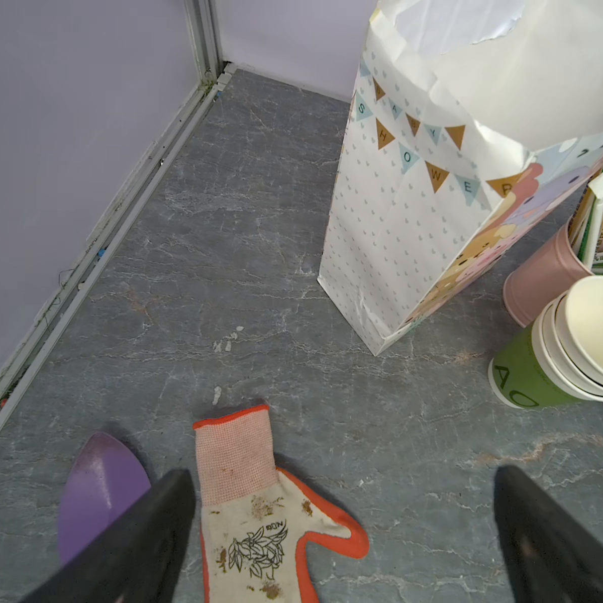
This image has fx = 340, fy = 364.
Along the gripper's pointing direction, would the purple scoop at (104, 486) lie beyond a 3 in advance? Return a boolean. true
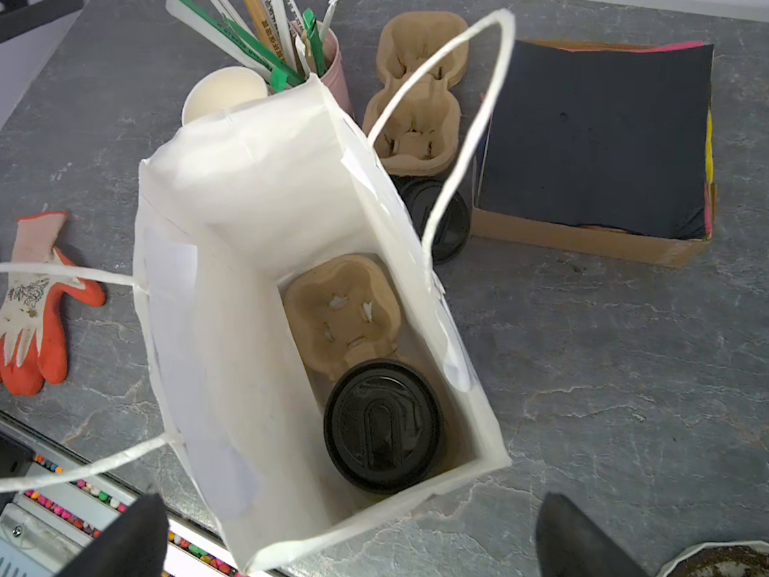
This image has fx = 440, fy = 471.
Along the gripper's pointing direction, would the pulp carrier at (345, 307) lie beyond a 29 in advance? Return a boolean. false
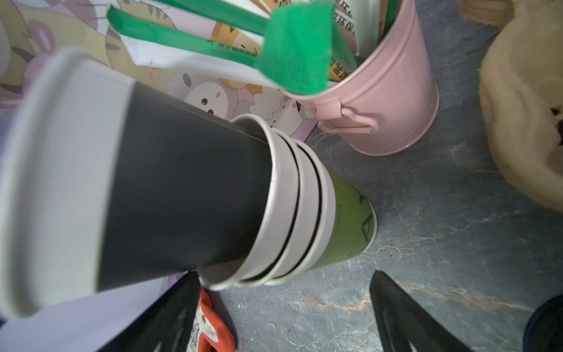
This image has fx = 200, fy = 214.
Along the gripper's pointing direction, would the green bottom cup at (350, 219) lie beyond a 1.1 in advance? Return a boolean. true
